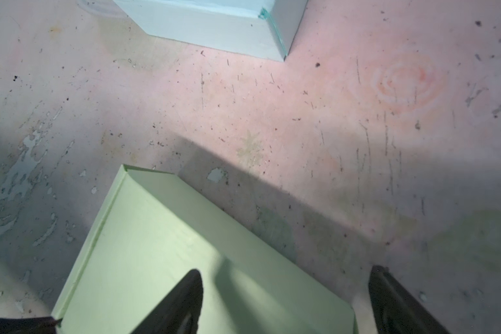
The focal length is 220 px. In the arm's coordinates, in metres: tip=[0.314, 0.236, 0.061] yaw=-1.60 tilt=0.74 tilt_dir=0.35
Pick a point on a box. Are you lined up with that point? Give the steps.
Box: at (226, 1)
Going straight down, the gripper lands at: (304, 255)
Error right in the picture ≈ -0.035 m
Error up in the picture ≈ 0.144 m
Picture right, in the arm's axes = (cos(yaw), sin(yaw)) = (cos(-1.60), sin(-1.60)) = (-0.029, -1.000)
Picture up, in the arm's axes = (-sin(yaw), cos(yaw)) = (1.000, -0.029)
Move = error right × picture right + error up × picture up = -0.035 × (-0.029, -1.000) + 0.144 × (1.000, -0.029) = (0.145, 0.031) m
New position = tip + move = (0.314, 0.236) + (0.145, 0.031) = (0.459, 0.267) m
Distance to move = √(0.145² + 0.031²) = 0.148 m
Lined up (within 0.02 m)? 0.148 ≥ 0.02, so no
